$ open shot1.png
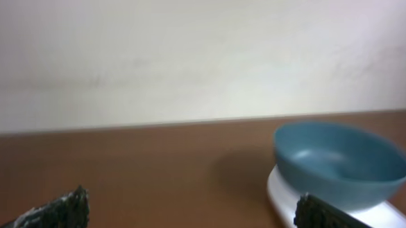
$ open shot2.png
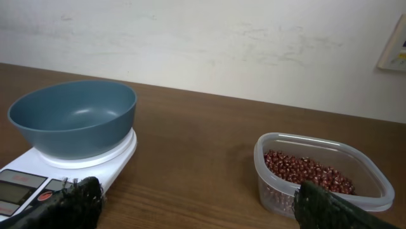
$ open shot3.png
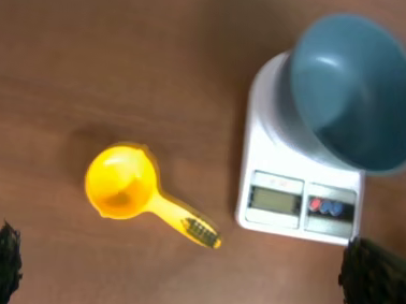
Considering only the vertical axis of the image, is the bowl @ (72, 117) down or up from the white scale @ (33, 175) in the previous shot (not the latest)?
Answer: up
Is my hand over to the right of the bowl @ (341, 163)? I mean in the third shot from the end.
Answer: no
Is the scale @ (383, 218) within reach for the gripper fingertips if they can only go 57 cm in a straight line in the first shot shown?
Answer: yes
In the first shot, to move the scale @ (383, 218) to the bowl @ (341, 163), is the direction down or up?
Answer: up
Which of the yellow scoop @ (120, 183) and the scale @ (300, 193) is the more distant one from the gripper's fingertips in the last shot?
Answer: the scale
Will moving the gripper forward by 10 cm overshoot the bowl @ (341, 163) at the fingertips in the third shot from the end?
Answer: no
